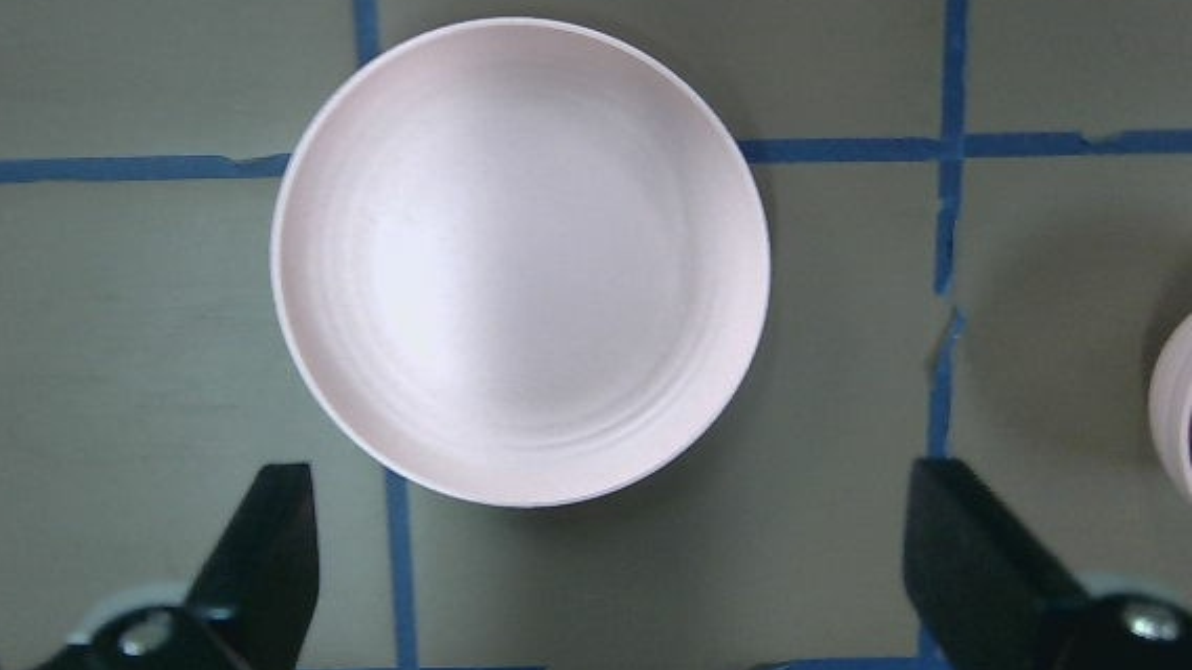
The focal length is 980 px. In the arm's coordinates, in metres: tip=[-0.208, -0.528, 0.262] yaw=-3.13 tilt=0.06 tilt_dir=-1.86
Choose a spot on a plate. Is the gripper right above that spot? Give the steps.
Plate: at (517, 255)
Going straight down, the gripper lands at: (568, 255)
Offset right in the picture ~ -0.021 m
Offset up in the picture ~ 0.000 m
Picture right, in the arm's axes = (cos(yaw), sin(yaw)) = (cos(-3.13), sin(-3.13)) = (-1.000, -0.012)
Picture up, in the arm's axes = (-sin(yaw), cos(yaw)) = (0.012, -1.000)
Move = offset right * picture right + offset up * picture up = -0.021 * (-1.000, -0.012) + 0.000 * (0.012, -1.000) = (0.021, 0.000) m
New position = tip + move = (-0.208, -0.528) + (0.021, 0.000) = (-0.187, -0.528) m
Distance to move = sqrt(0.021**2 + 0.000**2) = 0.021 m
Lined up (within 0.02 m)? 0.021 >= 0.02, so no
